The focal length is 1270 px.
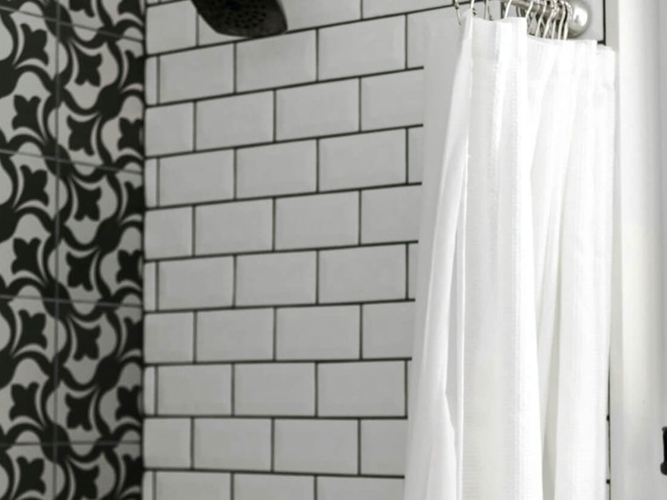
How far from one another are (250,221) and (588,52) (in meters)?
0.71

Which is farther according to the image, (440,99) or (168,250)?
(168,250)

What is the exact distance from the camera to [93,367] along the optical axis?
2151mm

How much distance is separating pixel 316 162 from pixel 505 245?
64 centimetres

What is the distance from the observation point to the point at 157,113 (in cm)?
224

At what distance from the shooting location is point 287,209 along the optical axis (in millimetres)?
2054

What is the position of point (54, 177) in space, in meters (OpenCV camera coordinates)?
(-0.46, -0.12, 2.11)

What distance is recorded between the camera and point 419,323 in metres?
1.44

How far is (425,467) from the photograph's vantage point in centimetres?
140

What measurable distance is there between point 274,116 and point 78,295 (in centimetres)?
44

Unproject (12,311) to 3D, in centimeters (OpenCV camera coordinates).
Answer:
(-51, 10, 203)

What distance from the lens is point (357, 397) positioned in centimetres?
195

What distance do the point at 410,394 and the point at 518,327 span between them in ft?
0.57

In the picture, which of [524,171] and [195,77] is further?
[195,77]

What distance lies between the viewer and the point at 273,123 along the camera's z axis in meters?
2.08

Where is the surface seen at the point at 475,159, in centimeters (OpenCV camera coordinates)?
(16, -10, 146)

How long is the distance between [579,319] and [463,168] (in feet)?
0.83

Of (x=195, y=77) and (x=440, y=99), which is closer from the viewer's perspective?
(x=440, y=99)

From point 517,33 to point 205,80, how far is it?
2.69ft

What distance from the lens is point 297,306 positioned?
6.65 ft

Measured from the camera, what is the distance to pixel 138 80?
89.0 inches
